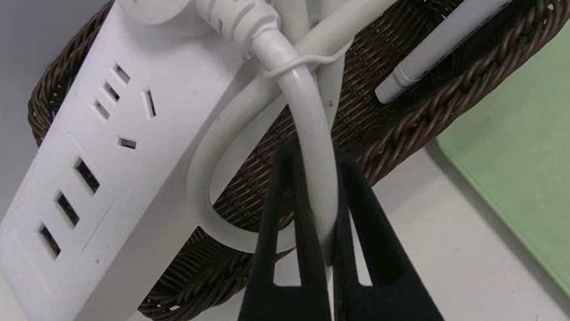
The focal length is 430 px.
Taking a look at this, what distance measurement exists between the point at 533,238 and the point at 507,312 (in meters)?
0.051

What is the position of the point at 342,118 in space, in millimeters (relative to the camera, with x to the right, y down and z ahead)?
(43, -31, 319)

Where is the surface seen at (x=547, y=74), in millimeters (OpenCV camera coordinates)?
(177, -58, 287)

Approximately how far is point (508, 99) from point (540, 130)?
2.9 centimetres

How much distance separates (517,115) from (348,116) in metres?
0.115

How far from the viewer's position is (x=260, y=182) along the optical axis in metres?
0.330

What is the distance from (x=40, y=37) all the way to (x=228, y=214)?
179mm

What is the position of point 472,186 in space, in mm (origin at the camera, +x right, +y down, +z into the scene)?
(128, 18, 290)

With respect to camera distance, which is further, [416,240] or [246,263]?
[416,240]

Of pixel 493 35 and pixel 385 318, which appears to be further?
pixel 493 35

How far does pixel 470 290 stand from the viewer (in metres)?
0.279

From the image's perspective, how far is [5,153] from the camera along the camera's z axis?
0.338 meters

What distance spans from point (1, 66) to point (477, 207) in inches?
13.01

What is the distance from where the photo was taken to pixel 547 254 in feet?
0.876

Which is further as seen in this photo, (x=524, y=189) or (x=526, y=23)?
(x=524, y=189)

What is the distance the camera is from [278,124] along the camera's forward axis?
0.336 metres

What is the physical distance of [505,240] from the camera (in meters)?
0.278

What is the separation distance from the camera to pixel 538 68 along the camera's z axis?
11.39 inches

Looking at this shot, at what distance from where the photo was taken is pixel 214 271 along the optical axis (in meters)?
0.233

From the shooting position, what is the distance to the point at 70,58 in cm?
28.7

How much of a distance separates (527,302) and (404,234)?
86 millimetres

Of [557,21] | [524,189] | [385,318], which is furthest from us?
[524,189]

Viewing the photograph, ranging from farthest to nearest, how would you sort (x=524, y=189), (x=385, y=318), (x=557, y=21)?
(x=524, y=189), (x=557, y=21), (x=385, y=318)
